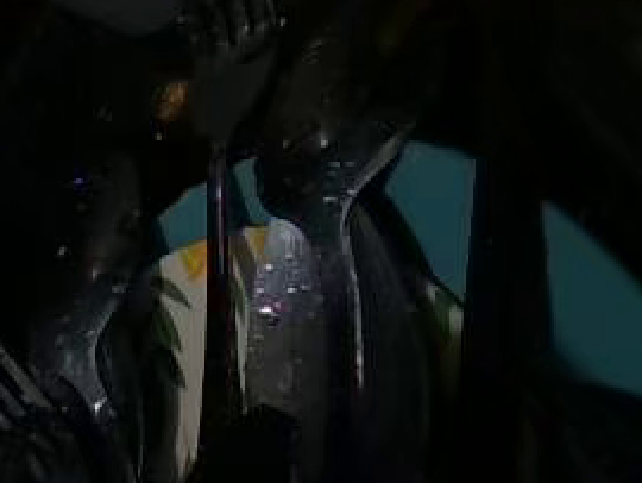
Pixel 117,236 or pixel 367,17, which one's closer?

pixel 367,17

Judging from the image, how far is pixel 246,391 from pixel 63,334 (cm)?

6.5

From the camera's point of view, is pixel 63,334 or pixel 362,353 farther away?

pixel 63,334

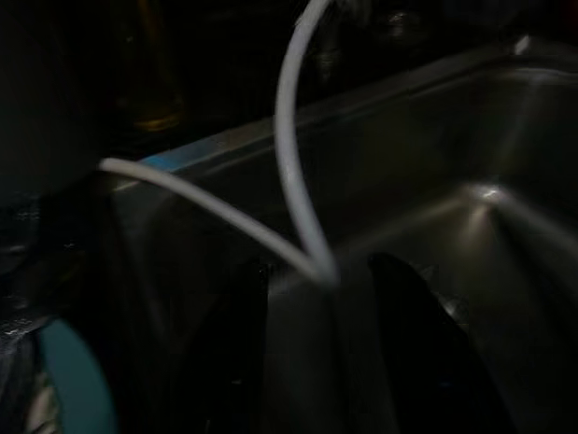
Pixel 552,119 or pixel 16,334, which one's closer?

pixel 16,334

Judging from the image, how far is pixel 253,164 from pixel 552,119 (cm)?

37.3

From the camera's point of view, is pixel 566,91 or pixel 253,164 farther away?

pixel 566,91

